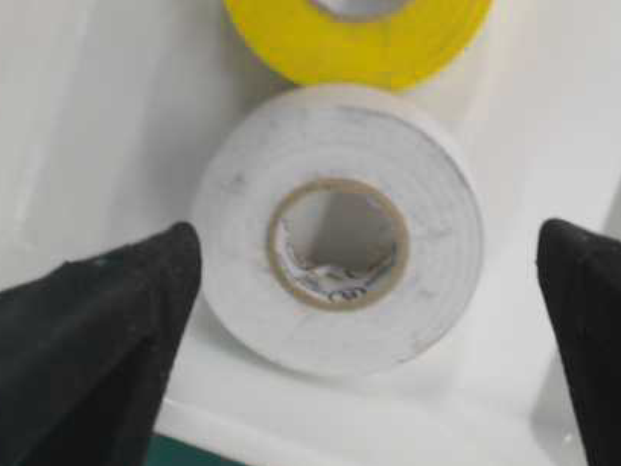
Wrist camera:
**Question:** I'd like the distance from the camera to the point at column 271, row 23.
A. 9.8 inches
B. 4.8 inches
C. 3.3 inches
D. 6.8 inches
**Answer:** A

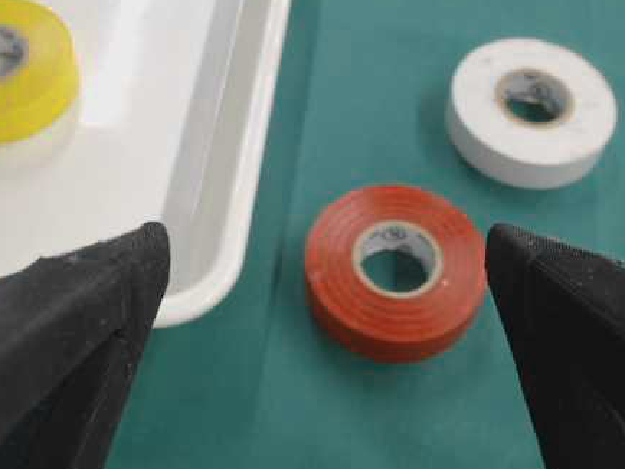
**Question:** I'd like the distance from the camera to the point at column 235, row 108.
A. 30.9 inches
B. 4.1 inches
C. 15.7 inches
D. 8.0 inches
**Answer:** C

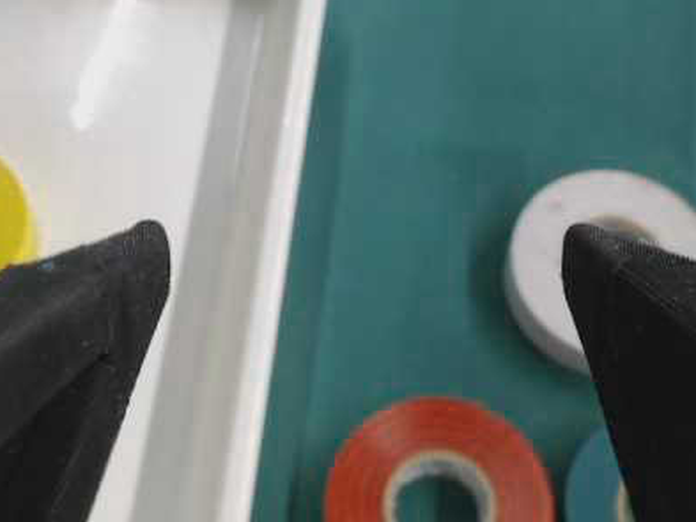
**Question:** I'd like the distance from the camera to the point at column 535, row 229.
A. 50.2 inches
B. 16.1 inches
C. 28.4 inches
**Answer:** B

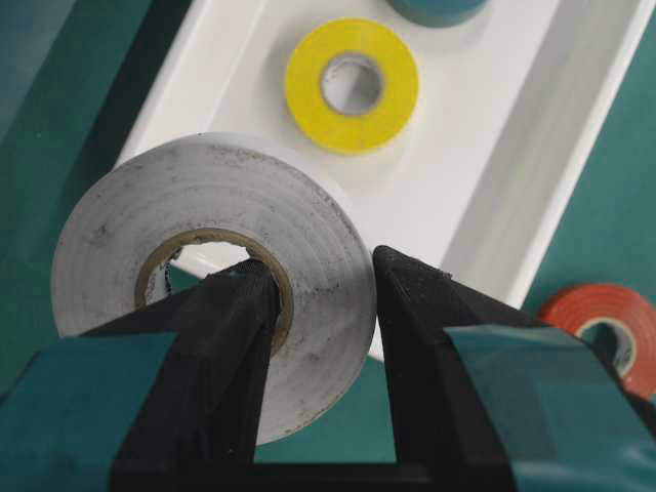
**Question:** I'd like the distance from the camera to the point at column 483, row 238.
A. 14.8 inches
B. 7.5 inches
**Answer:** A

